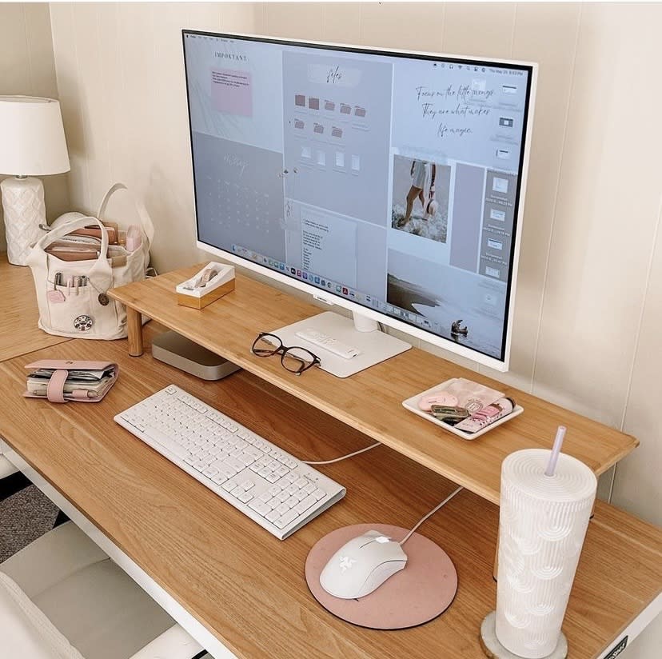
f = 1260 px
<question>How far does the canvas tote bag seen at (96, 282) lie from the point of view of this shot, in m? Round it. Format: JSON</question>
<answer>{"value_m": 2.5}</answer>
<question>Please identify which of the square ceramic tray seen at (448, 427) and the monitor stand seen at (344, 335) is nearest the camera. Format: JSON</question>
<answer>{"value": "square ceramic tray"}</answer>
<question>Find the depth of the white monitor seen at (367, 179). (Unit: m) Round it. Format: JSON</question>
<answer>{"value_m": 2.0}</answer>
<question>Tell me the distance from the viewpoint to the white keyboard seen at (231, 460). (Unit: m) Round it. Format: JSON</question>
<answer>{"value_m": 2.1}</answer>
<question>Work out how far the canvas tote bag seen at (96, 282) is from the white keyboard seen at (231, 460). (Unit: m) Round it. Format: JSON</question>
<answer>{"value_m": 0.6}</answer>
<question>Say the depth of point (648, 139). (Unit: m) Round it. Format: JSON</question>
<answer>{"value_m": 1.9}</answer>
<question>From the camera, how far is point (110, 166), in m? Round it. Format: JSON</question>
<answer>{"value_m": 3.0}</answer>
